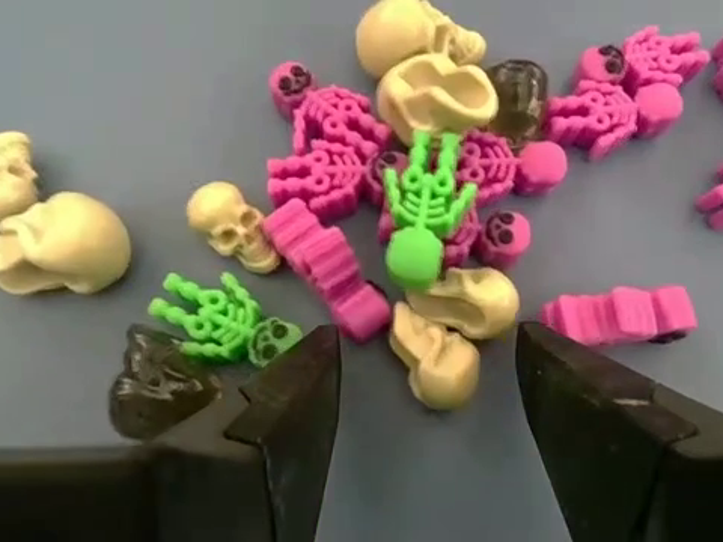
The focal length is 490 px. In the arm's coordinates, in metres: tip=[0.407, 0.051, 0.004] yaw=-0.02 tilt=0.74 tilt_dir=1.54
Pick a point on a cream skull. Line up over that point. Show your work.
Cream skull: pixel (59, 247)
Spot straight below the gripper: (426, 351)
Offset right in the image ≈ -0.078 m
Offset up in the image ≈ 0.017 m
Image right, in the arm's axes = (cos(yaw), sin(yaw)) = (cos(-0.02), sin(-0.02)) = (1.000, -0.020)
Image up, in the arm's axes = (-sin(yaw), cos(yaw)) = (0.020, 1.000)
Move = offset right × image right + offset up × image up = -0.078 × (1.000, -0.020) + 0.017 × (0.020, 1.000) = (-0.078, 0.019) m
Goal = tip + move = (0.407, 0.051) + (-0.078, 0.019) = (0.329, 0.070) m
Length of the move = √((-0.078)² + 0.019²) = 0.080 m
Already lined up (within 0.02 m)? 0.080 ≥ 0.02, so no
